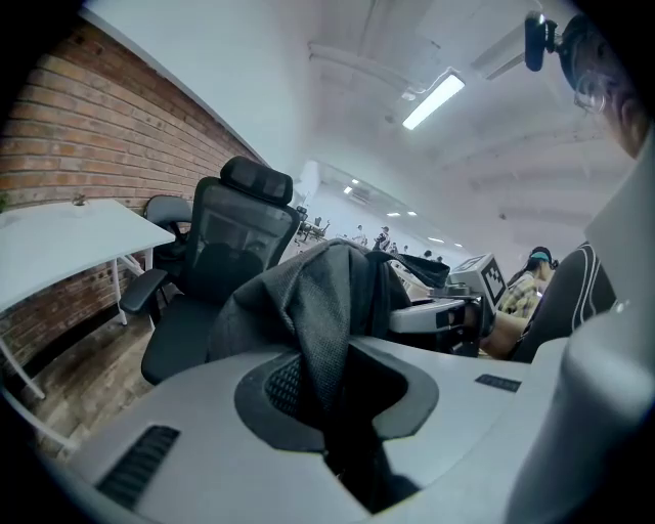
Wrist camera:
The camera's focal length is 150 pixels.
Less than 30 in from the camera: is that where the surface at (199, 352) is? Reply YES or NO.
YES

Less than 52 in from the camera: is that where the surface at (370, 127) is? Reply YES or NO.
NO

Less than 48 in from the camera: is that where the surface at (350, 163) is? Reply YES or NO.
NO

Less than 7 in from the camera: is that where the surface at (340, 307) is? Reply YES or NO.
YES

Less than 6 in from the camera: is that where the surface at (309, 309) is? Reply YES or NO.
YES

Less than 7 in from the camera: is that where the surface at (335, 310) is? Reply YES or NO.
YES

